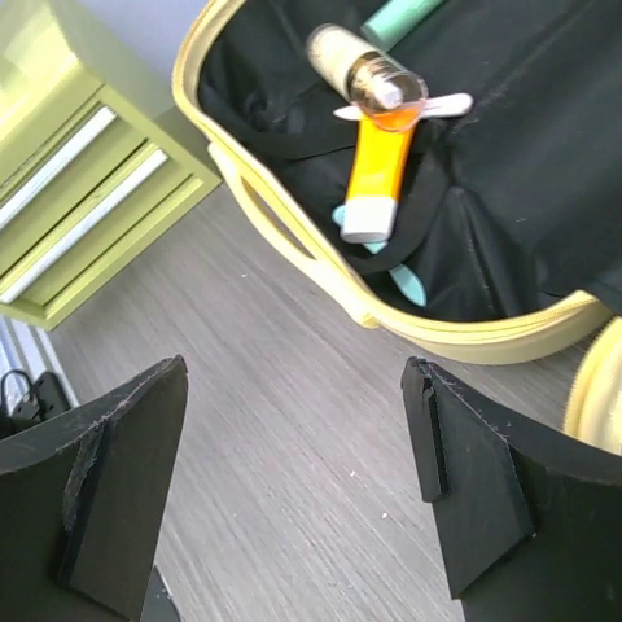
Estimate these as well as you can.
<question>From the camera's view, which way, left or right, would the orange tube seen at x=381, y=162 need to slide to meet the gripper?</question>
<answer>left</answer>
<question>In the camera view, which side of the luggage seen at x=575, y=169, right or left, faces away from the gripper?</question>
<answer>right</answer>
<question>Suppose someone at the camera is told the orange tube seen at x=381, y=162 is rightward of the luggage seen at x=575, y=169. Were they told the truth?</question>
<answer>no</answer>
